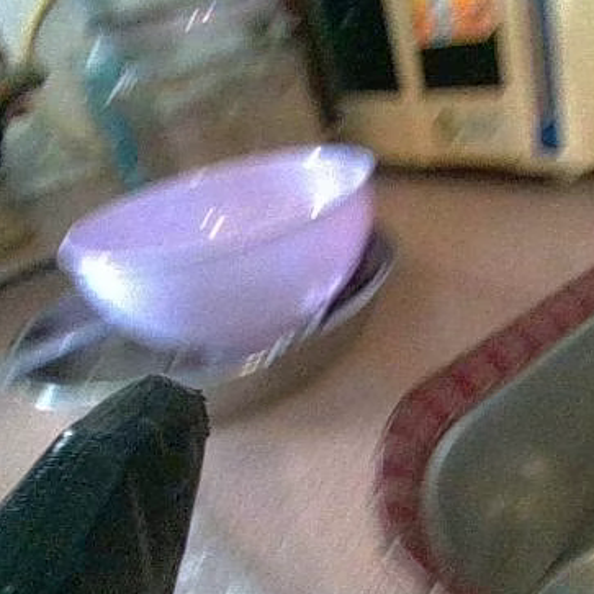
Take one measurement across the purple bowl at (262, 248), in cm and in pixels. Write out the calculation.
Physical span ≈ 12.8 cm
Opposite edges: (92, 305), (372, 212)
Span in pixels = √((372 - 92)² + (305 - 212)²) = 295 px
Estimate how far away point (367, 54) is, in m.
0.461
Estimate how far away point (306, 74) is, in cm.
45.7
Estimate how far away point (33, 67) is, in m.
0.561
